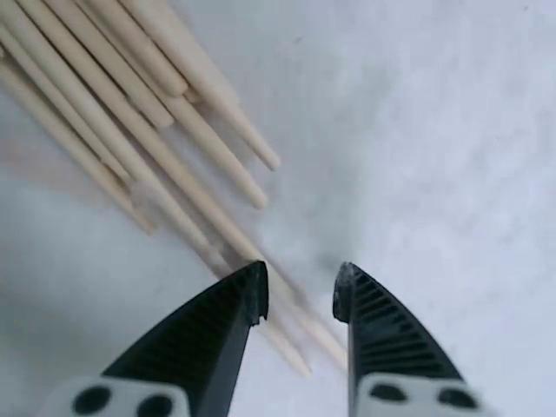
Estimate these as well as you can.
1. Does point (61, 330) appear deeper in the image than point (294, 82)? True or false?
True
2. When you look at this picture and think about how far things are from the camera, which would you say is nearer, point (201, 362) or point (384, 134)?
Point (201, 362)
3. Which is further off, point (478, 21) or point (300, 381)?
Point (300, 381)
4. Is the camera more than 6.4 cm away from point (419, 239)? True or false?
True
5. How distant is point (478, 21) from point (201, 362) (cm)?
12.2 cm
